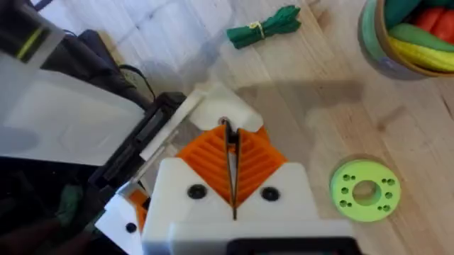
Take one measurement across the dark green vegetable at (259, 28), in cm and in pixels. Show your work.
Physical size ≈ 9.4 cm
Opposite edges: (229, 38), (297, 16)
Size in the image = sqrt((297 - 229)^2 + (38 - 16)^2) = 71 px
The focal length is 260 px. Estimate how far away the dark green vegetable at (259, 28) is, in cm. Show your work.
Distance from the camera = focal length * physical size / size in the image = 260 * 9.4 / 71 = 34.4 cm
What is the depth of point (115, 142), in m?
0.202
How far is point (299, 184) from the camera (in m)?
0.142
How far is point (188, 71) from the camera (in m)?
0.393
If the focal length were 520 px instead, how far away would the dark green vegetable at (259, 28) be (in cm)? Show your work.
Distance from the camera = focal length * physical size / size in the image = 520 * 9.4 / 71 = 68.8 cm
